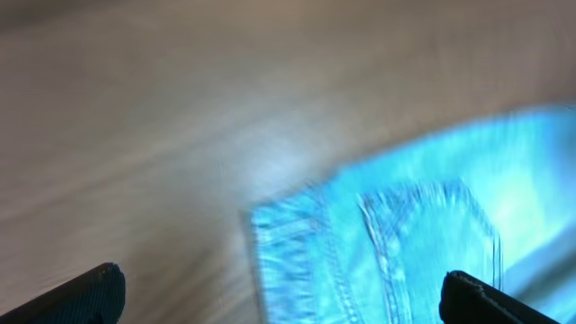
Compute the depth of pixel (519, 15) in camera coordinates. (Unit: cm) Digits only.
39
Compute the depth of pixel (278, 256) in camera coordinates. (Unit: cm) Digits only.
29
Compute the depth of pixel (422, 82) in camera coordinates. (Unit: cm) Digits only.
35
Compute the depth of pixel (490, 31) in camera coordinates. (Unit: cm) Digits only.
38
